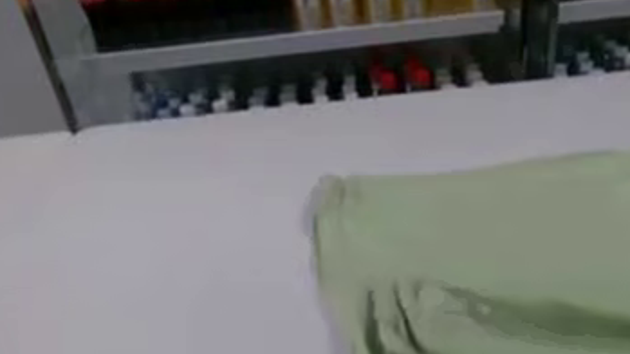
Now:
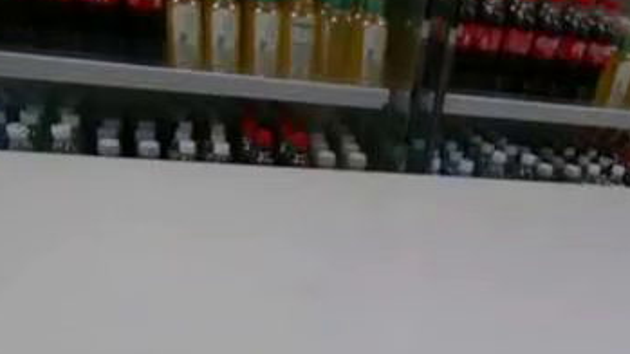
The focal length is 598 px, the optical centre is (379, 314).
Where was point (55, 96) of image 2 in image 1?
[215, 76]
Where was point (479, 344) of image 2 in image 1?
[471, 217]
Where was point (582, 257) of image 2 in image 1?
[611, 138]
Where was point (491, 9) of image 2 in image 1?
out of view
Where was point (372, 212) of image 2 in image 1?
[419, 126]
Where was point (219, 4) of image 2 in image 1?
out of view
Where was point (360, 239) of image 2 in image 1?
[399, 149]
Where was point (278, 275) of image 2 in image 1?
[323, 183]
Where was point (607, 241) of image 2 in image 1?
out of view
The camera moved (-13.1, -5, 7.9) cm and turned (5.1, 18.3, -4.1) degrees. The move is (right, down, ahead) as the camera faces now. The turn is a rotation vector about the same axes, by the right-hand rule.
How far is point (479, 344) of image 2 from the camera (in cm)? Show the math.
In image 1: (471, 217)
Lens distortion: small
Corrected for the turn = (471, 217) rotated by (-5.1, -18.3, 4.1) degrees = (283, 271)
Disparity in x = 283 - 479 = -196 px
Pixels from centre = 283 - 379 = -96 px
Depth = (focal length * move right - pixels from centre * move ahead) / disparity = (598 * (-13.1) - (-96) * 7.9) / (-196) = (-7833.8 - (-758.4)) / (-196) = -7075.4 / (-196) = 36.1 cm
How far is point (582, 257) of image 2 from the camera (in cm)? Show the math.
In image 1: (611, 138)
Lens distortion: small
Corrected for the turn = (611, 138) rotated by (-5.1, -18.3, 4.1) degrees = (416, 214)
Disparity in x = 416 - 582 = -166 px
Pixels from centre = 416 - 379 = 37 px
Depth = (focal length * move right - pixels from centre * move ahead) / disparity = (598 * (-13.1) - 37 * 7.9) / (-166) = (-7833.8 - 292.3) / (-166) = -8126.1 / (-166) = 49.0 cm
